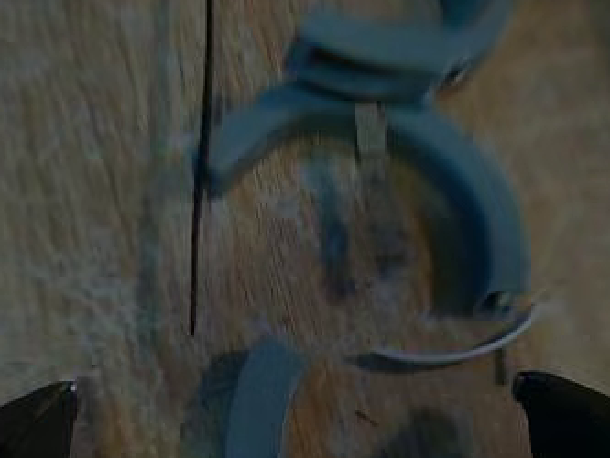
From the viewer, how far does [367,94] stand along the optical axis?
0.14 metres

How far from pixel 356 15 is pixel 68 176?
67 mm

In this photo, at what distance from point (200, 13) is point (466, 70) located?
0.06 m

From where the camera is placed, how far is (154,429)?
119mm

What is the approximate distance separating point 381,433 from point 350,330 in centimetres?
1.8

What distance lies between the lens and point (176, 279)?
0.430ft

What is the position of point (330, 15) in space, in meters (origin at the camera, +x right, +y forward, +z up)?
(0.004, 0.143, 0.039)

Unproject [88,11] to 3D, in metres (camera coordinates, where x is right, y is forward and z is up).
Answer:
(-0.045, 0.156, 0.045)

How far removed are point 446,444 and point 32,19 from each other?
117 millimetres

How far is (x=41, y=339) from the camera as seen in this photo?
12.4 centimetres

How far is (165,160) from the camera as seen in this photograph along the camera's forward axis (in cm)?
14.2

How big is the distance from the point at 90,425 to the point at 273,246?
1.77 inches

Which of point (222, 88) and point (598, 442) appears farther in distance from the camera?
point (222, 88)

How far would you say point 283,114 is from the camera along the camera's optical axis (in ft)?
0.46

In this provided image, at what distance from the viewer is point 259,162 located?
142 mm

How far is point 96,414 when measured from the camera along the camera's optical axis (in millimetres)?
119

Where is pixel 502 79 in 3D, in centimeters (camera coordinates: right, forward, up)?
(3.9, 15.4, 2.9)

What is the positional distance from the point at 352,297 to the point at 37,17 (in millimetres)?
89

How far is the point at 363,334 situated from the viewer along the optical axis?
0.421ft

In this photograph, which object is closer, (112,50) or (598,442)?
(598,442)

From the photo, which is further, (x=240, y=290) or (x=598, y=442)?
(x=240, y=290)
